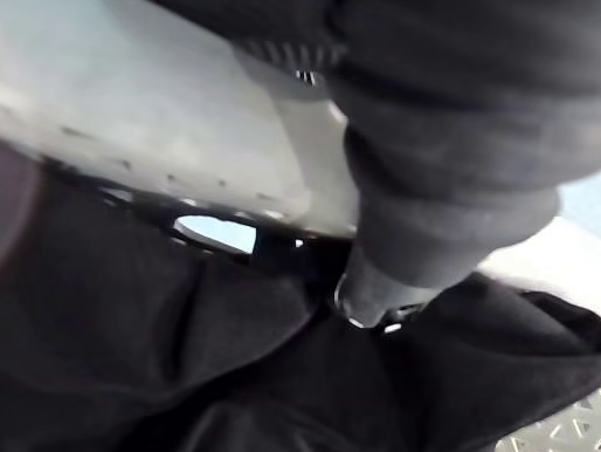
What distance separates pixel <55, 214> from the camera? 8.9 centimeters
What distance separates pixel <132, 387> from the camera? 8.7 centimeters
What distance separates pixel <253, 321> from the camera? 9.0 centimeters
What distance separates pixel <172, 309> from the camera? 9.0 centimeters
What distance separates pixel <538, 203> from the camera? 6.2 centimeters
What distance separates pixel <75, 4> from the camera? 6.8 centimeters
